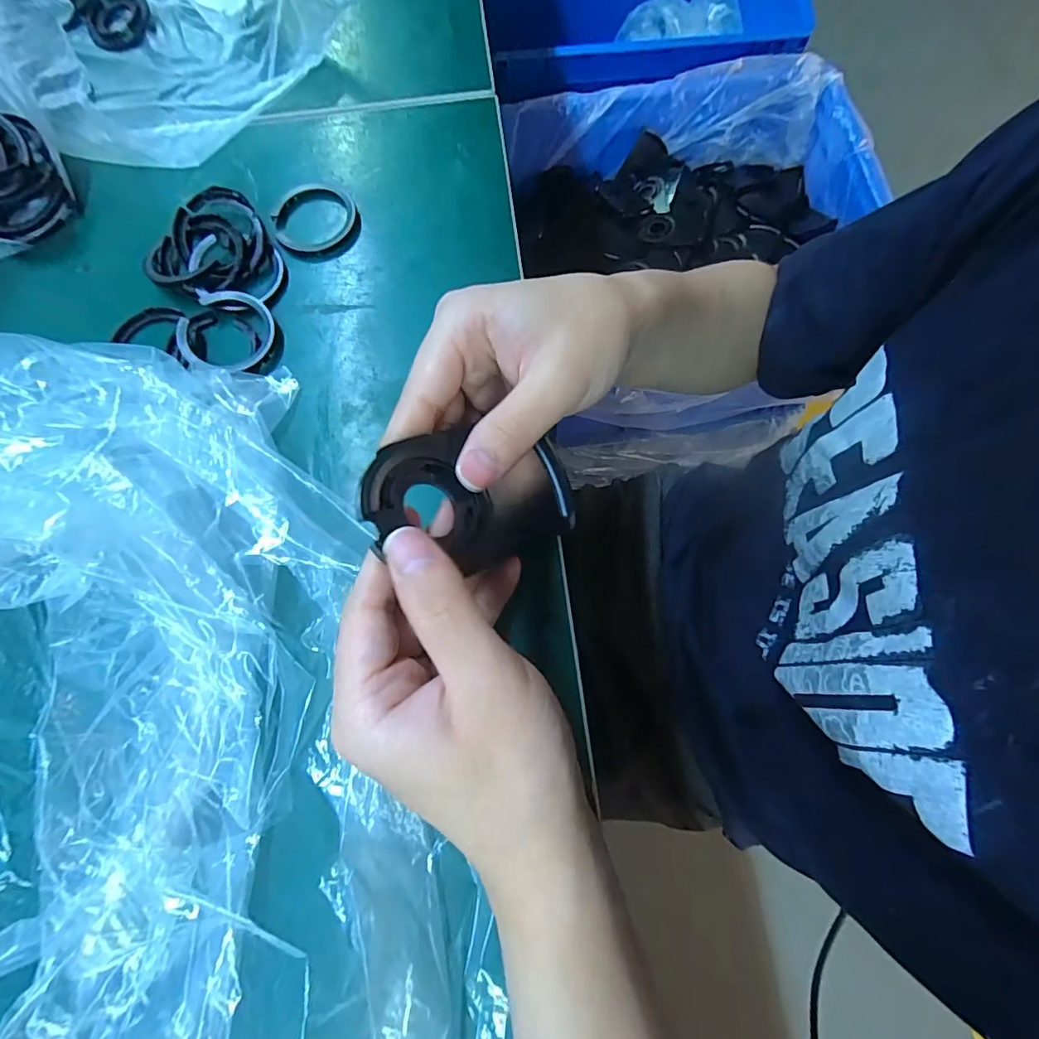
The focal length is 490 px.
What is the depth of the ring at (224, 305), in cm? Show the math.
Endpoints: (174, 332), (276, 332)
True size ≈ 5.6 cm
Size in the image = 276 - 174 = 102 px
Distance from the camera = focal length × true size / size in the image = 490 × 5.6 / 102 = 26.9 cm
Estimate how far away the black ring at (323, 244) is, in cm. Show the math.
Endpoints: (270, 222), (360, 222)
True size ≈ 5.4 cm
Size in the image = 360 - 270 = 90 px
Distance from the camera = focal length × true size / size in the image = 490 × 5.4 / 90 = 29.4 cm
